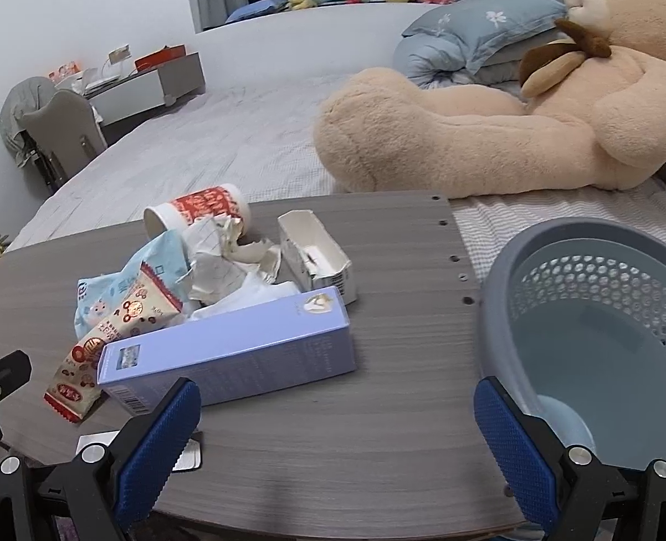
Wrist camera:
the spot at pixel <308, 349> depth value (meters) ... 0.17
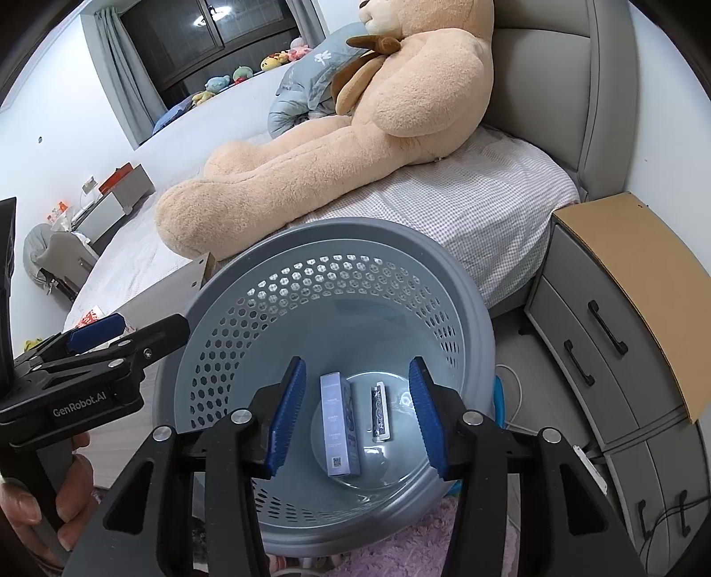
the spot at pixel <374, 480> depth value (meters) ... 0.30
